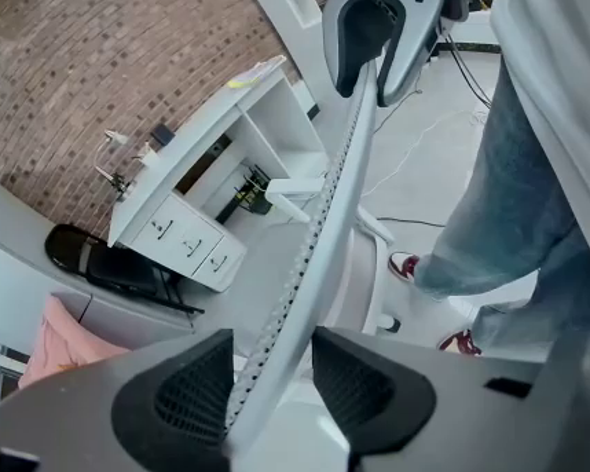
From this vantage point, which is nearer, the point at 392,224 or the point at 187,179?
the point at 392,224

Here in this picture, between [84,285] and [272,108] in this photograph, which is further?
[272,108]

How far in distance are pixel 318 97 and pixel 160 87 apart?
136.6 centimetres

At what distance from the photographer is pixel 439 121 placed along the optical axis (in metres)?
1.12

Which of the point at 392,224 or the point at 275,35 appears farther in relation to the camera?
the point at 275,35

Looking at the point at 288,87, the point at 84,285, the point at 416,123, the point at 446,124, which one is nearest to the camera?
the point at 84,285

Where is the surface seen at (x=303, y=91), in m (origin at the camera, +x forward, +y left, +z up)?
(1.696, -0.106, 1.350)

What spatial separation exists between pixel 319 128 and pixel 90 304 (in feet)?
6.47

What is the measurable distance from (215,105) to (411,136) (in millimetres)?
1204

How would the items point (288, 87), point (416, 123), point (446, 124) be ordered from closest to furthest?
point (288, 87) → point (446, 124) → point (416, 123)

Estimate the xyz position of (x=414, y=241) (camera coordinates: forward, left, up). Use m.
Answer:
(0.915, -0.556, -0.030)

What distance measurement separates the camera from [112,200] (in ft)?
3.36

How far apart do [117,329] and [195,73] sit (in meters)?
1.62

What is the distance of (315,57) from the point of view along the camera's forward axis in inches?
51.24

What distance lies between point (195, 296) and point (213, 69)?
5.328 ft

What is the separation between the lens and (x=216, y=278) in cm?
118.0

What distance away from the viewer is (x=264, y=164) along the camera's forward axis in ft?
4.46

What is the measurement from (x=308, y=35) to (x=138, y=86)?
1.23m

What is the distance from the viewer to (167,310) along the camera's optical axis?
1.10 metres

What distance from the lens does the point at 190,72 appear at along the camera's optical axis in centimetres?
102.4

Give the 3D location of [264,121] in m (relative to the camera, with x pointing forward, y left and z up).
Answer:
(1.413, 0.214, 0.859)

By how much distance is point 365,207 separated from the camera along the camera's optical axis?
3.663 feet

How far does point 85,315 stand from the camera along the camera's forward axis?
0.65 meters
